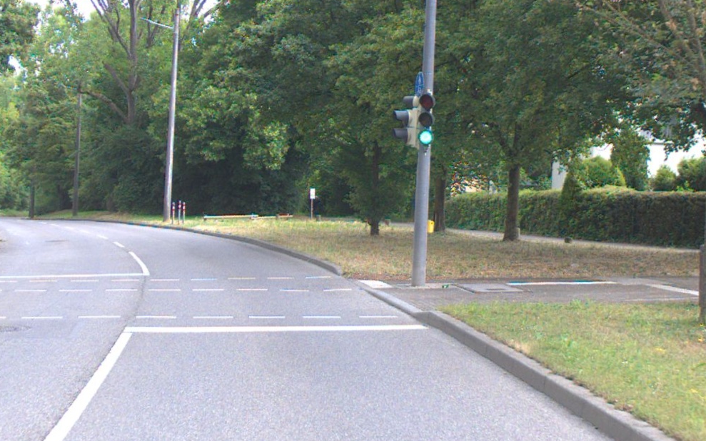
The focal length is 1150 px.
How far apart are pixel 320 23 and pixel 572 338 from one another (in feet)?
65.1

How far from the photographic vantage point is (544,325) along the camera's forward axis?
12.1m

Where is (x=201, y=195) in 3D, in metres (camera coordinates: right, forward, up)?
(-8.79, 66.89, 1.37)

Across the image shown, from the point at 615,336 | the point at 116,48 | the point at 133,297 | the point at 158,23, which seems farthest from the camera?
the point at 116,48

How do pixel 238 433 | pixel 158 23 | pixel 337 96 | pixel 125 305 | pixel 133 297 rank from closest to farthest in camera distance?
pixel 238 433, pixel 125 305, pixel 133 297, pixel 337 96, pixel 158 23

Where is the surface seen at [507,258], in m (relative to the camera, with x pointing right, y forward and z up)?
(3.15, 23.54, -0.74)

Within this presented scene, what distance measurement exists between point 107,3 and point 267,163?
25129mm

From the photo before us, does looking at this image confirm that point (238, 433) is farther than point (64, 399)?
No

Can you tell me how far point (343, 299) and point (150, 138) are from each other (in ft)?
173

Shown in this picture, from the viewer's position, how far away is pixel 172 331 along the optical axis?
13.1 metres

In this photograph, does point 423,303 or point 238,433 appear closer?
point 238,433

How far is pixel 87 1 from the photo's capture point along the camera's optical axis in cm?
6942

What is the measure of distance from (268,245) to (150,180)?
134ft

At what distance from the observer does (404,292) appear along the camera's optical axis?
18306 mm

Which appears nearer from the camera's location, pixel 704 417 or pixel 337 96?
pixel 704 417

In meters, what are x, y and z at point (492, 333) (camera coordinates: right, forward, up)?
(1.44, 11.89, -1.11)

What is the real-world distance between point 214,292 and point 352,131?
14.9m

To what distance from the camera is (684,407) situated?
7.57 m

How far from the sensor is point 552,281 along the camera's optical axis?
65.8 feet

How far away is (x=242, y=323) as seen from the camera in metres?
14.1

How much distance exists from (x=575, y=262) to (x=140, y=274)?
8522 millimetres

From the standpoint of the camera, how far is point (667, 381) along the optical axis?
8.48m

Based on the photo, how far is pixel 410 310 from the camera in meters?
15.7
